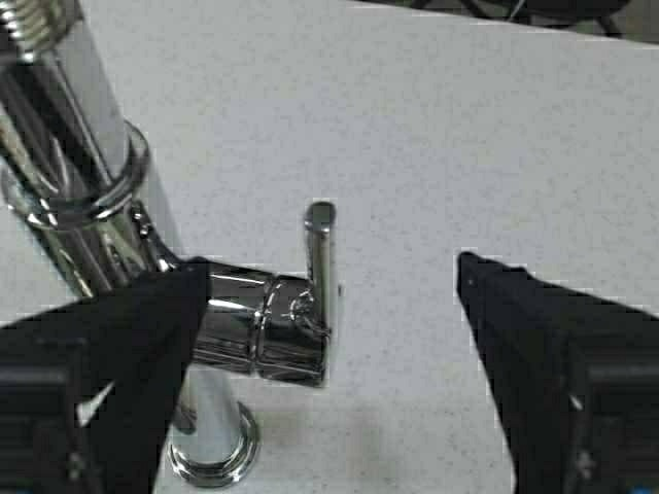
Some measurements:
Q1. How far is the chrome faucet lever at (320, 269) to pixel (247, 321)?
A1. approximately 2.0 inches

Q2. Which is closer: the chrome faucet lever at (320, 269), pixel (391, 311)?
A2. the chrome faucet lever at (320, 269)

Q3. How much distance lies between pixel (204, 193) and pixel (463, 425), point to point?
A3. approximately 9.5 inches

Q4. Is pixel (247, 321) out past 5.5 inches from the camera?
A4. yes

